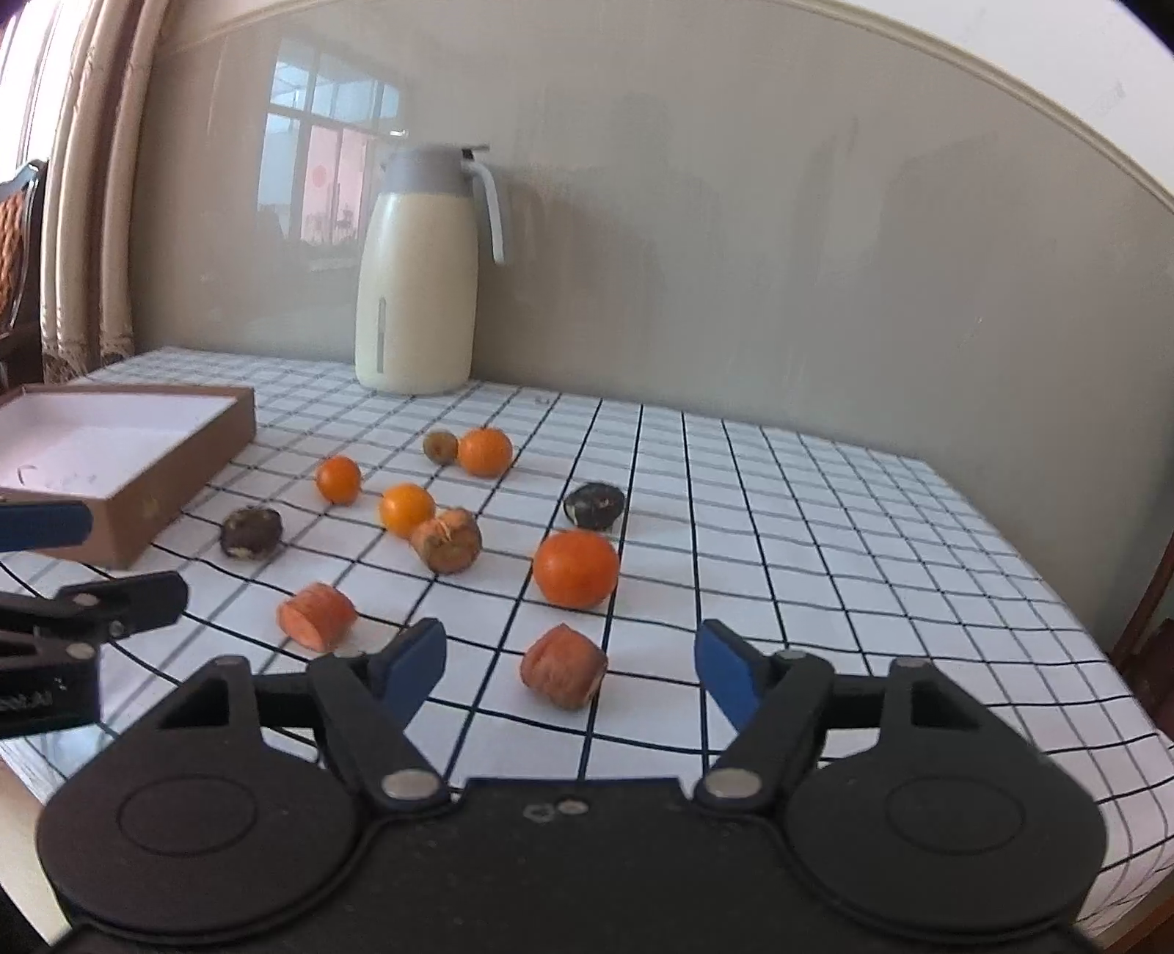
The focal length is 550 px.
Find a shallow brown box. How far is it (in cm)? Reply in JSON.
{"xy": [132, 452], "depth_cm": 35.7}
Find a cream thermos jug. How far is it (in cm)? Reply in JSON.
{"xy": [417, 273], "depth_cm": 50.8}
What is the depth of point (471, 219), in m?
0.520
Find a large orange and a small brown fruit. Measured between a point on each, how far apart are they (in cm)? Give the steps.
Large orange: pixel (577, 564), depth ≈ 26.5 cm
Small brown fruit: pixel (446, 541), depth ≈ 27.8 cm
Offset in the image plane ≈ 6.8 cm
Depth offset = 27.8 - 26.5 = 1.3 cm
Distance = √(offset in the image plane² + depth offset²) = √(6.8² + 1.3²) = 6.9 cm
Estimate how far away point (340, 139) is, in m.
0.560
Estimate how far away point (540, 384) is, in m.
0.659
